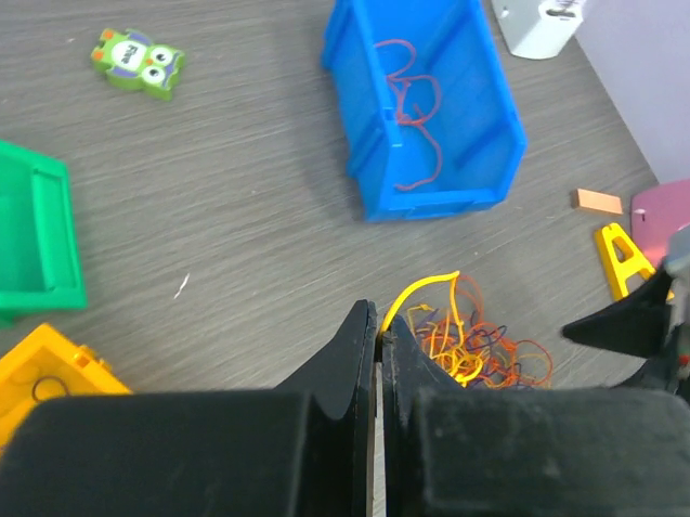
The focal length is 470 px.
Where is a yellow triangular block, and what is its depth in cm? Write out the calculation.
Pixel: (613, 238)
Endpoints: (595, 234), (629, 277)
Apparent size = √((629 − 595)² + (277 − 234)²) = 55 px
Real size ≈ 7.0 cm
Distance from the camera = focal length × real size / apparent size = 470 × 7.0 / 55 = 59.8 cm
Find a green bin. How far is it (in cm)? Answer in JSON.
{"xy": [4, 255], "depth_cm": 36.1}
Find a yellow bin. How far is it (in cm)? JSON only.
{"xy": [49, 369], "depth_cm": 32.9}
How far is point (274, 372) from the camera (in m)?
0.41
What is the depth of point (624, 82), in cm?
75.2
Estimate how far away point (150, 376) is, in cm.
37.7
